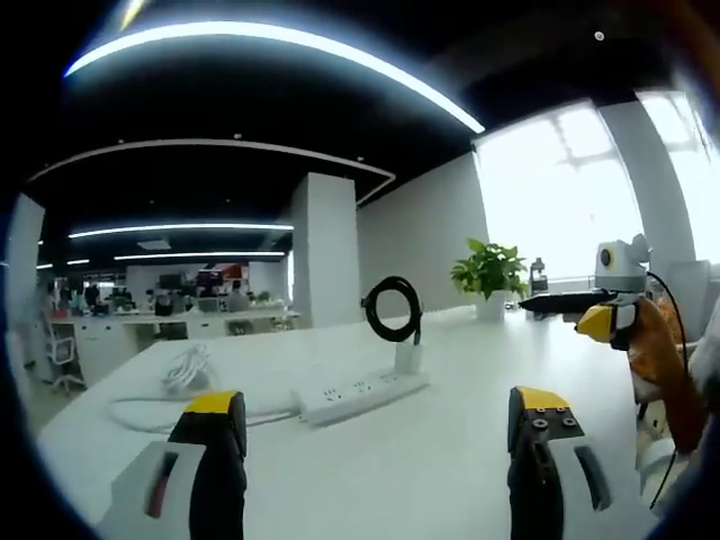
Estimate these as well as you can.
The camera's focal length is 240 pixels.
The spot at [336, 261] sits two hundred ninety-six centimetres from the camera.
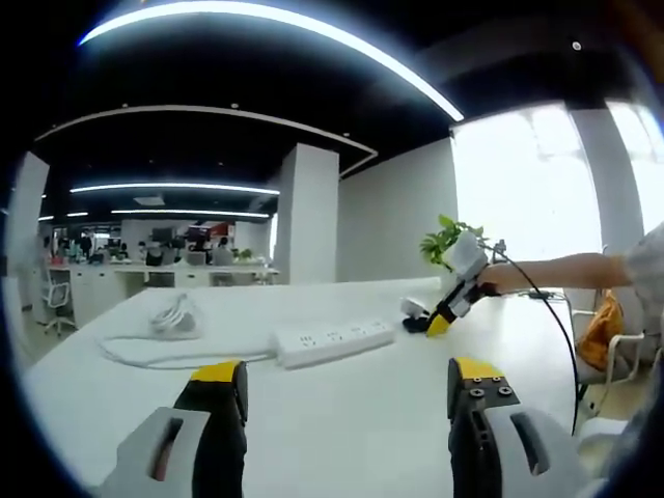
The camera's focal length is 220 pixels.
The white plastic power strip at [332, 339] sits thirty-one centimetres from the camera.
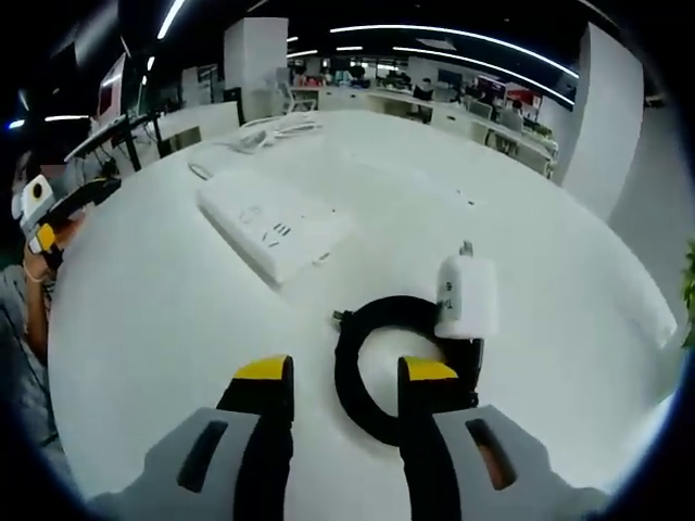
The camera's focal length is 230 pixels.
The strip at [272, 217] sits twenty centimetres from the camera.
